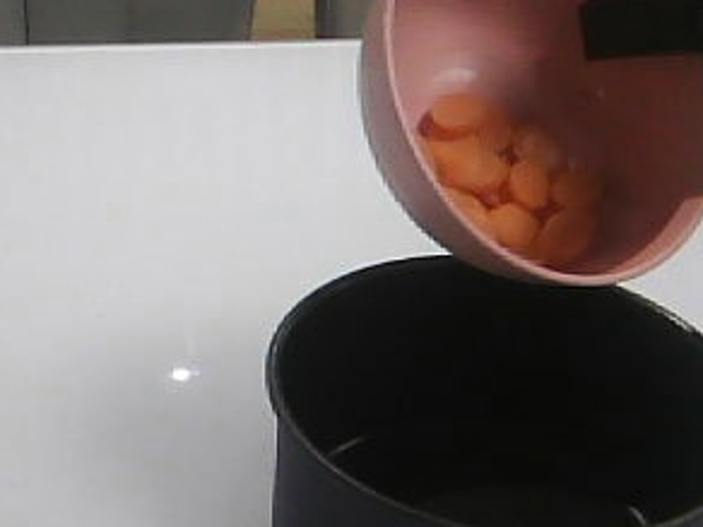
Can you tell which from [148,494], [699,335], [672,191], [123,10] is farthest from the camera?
[123,10]

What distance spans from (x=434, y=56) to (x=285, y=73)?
0.50 metres

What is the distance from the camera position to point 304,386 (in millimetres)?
465

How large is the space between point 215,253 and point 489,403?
20.8 centimetres

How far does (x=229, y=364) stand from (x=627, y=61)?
24.4 cm

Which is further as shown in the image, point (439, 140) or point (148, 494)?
point (148, 494)

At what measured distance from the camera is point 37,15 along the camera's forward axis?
54.07 inches

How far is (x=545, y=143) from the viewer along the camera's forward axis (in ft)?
1.41

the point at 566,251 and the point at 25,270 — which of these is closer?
the point at 566,251

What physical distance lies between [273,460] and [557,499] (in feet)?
0.40

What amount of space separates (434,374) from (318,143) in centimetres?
32.1

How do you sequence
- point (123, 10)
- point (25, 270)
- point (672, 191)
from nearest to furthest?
point (672, 191)
point (25, 270)
point (123, 10)

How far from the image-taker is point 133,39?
1373 mm

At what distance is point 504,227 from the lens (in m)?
0.41

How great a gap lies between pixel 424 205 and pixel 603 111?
105 mm

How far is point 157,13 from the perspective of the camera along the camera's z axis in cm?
134.7

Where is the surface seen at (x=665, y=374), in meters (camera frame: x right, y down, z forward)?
(0.121, 0.043, 0.456)

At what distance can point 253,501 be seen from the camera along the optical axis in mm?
483

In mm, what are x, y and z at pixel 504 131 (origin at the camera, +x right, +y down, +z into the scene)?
(55, -47, 428)

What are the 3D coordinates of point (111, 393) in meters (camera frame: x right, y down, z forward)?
(-0.110, 0.060, 0.540)

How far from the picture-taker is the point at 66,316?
0.59 metres

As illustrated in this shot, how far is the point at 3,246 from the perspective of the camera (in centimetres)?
64.9

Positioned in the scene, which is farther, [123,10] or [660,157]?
[123,10]
